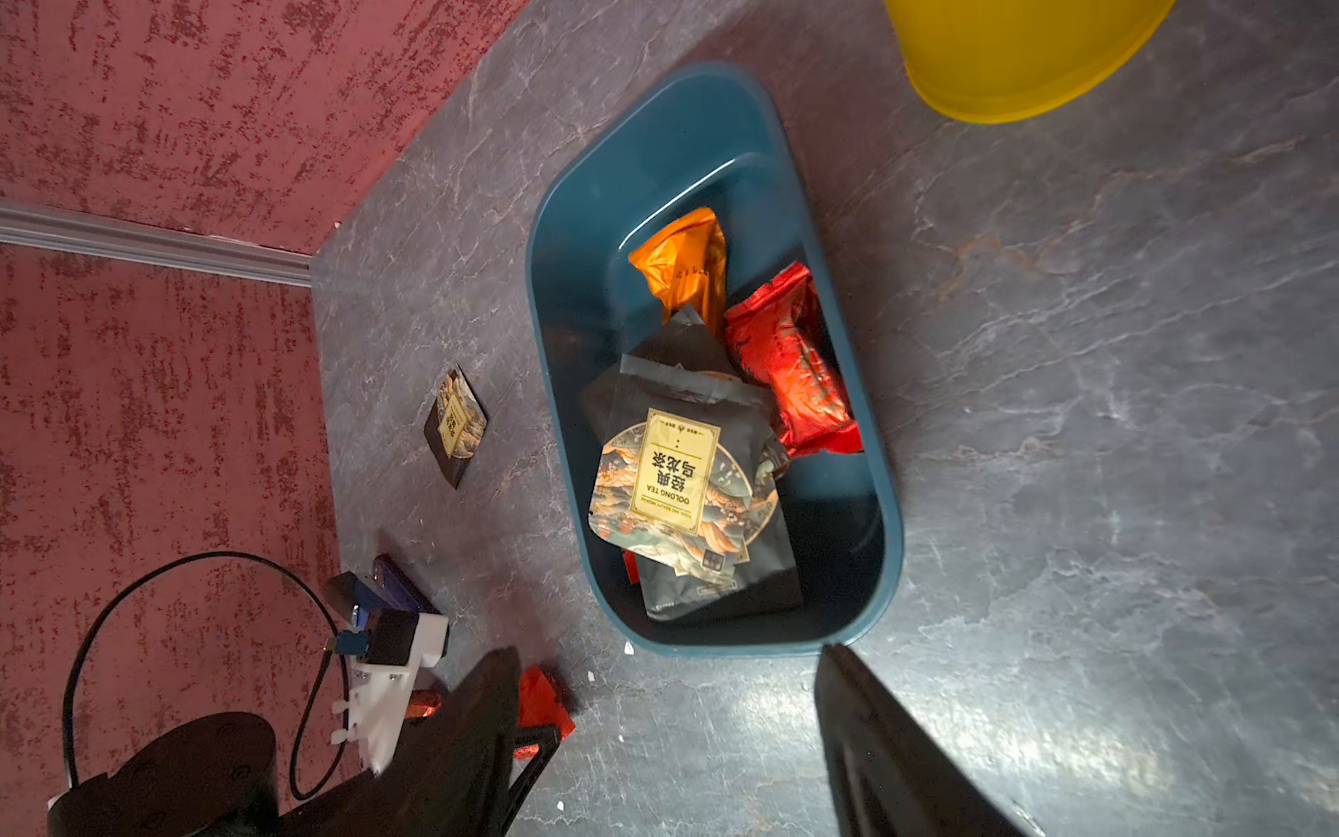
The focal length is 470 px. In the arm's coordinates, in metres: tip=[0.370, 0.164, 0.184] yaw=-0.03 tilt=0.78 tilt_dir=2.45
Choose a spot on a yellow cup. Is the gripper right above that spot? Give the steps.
Yellow cup: pixel (1001, 59)
Where the gripper would land: (874, 522)
Offset right in the image ~ 0.048 m
Offset up in the image ~ 0.164 m
Image right, in the arm's axes = (cos(yaw), sin(yaw)) = (cos(-0.03), sin(-0.03)) = (1.000, -0.030)
Image up, in the arm's axes = (-sin(yaw), cos(yaw)) = (0.030, 1.000)
Move = offset right * image right + offset up * image up = 0.048 * (1.000, -0.030) + 0.164 * (0.030, 1.000) = (0.053, 0.163) m
Target = tip + move = (0.370, 0.164) + (0.053, 0.163) = (0.423, 0.327) m
Length of the move = sqrt(0.053**2 + 0.163**2) = 0.171 m
Lined up (within 0.02 m)? 0.171 >= 0.02, so no
